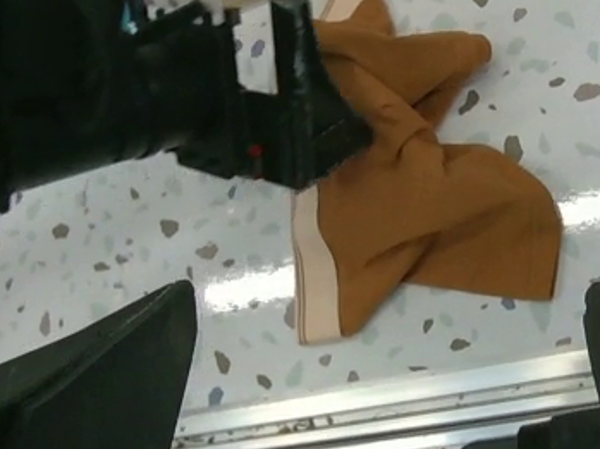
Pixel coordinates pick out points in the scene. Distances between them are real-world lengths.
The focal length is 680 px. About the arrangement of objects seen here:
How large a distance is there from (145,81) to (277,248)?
21.2 centimetres

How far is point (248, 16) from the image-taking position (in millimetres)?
565

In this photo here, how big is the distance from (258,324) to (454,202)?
0.603 feet

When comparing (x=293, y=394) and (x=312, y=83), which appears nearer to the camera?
(x=312, y=83)

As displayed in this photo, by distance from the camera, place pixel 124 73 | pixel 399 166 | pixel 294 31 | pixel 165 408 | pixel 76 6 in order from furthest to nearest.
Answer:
1. pixel 399 166
2. pixel 294 31
3. pixel 124 73
4. pixel 76 6
5. pixel 165 408

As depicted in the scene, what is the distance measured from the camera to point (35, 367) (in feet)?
0.33

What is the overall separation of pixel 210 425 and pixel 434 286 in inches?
7.85

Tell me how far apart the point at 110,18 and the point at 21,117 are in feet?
0.19

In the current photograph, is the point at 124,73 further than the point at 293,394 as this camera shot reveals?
No

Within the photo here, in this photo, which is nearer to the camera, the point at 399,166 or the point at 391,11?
the point at 399,166

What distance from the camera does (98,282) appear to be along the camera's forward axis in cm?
59.0

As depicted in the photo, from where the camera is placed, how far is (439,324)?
44.5cm

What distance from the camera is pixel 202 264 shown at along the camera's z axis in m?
0.54

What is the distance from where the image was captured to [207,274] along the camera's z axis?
0.54 metres

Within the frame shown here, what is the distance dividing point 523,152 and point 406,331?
0.472 feet

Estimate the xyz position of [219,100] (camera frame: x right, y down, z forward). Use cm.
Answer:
(-4.1, -6.4, 35.8)

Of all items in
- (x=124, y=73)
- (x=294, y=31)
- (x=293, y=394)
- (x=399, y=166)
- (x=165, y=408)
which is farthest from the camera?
(x=293, y=394)

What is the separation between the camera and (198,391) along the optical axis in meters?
0.53

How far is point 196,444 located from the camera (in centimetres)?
51.7

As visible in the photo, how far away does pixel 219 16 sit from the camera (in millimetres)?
348

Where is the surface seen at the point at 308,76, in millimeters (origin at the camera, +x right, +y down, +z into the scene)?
(5, -76, 351)

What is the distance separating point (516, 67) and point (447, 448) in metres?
0.26

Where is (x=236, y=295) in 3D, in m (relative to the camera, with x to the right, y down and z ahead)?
(-0.047, 0.053, 0.524)
